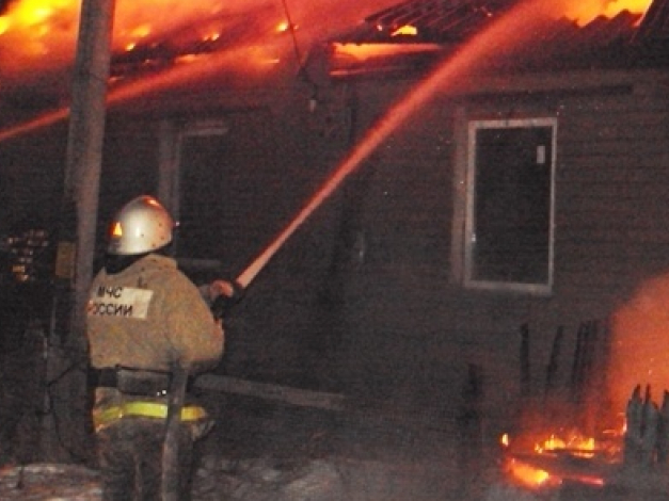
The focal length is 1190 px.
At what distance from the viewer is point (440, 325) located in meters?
9.79

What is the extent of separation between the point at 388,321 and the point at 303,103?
7.40ft

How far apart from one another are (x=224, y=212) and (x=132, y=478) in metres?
6.14

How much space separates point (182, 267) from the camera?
40.1ft

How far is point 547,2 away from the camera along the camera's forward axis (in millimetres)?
9328

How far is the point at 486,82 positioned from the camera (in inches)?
373

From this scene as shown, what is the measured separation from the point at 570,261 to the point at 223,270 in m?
3.95

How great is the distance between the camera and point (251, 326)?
37.1 feet

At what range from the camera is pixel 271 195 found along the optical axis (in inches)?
442

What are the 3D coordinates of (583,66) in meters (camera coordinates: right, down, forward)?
(1.87, -1.38, 8.92)

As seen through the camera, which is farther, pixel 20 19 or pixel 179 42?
pixel 20 19

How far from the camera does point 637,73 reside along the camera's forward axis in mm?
8726

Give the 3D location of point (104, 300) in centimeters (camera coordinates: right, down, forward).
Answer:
(-112, 24, 575)

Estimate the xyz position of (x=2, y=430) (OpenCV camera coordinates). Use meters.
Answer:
(-2.83, 1.53, 10.11)

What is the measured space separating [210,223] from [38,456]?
3.82m

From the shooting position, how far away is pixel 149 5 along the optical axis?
1317 centimetres

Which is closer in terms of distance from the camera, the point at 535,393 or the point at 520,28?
the point at 535,393

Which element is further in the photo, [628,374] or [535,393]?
[628,374]

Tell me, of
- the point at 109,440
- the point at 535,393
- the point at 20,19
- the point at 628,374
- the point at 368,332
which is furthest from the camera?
the point at 20,19

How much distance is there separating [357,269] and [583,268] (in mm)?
2233

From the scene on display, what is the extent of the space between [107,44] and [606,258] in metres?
3.94

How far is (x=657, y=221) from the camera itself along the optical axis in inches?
340

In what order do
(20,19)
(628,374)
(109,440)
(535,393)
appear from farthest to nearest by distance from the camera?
(20,19)
(628,374)
(535,393)
(109,440)
